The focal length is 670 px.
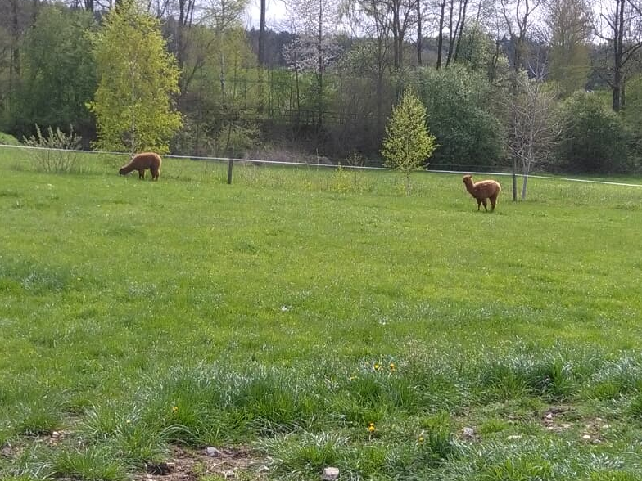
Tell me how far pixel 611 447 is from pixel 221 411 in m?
2.49

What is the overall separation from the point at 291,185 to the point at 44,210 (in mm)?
11407

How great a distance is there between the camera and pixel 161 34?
3019 centimetres

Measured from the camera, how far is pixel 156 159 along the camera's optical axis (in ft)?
76.4

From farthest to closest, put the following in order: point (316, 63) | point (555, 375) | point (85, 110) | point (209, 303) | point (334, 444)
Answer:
point (316, 63), point (85, 110), point (209, 303), point (555, 375), point (334, 444)

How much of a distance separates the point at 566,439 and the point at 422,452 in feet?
3.40

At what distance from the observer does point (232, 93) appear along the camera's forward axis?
1891 inches

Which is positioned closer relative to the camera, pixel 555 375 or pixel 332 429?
pixel 332 429

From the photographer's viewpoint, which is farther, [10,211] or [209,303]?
[10,211]

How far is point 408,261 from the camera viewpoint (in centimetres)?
1204

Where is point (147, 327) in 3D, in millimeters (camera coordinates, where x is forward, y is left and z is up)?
(7346, 1903, -958)

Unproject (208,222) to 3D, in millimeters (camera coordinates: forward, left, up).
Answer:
(14659, 2465, 386)

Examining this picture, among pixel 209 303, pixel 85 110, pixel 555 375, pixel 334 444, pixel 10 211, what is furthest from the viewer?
pixel 85 110

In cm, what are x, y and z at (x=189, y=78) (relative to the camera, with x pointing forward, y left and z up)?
(4743, 933, 1147)

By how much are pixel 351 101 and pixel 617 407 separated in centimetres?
4478

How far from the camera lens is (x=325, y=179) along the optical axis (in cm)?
2679

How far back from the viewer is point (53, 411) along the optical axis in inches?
183

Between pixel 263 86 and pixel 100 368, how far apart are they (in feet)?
150

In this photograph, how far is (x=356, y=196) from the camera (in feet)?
75.5

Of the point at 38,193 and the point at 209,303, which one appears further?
the point at 38,193

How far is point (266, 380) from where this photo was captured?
4.89 metres

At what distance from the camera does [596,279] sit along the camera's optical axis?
449 inches

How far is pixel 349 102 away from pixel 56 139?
81.4 ft
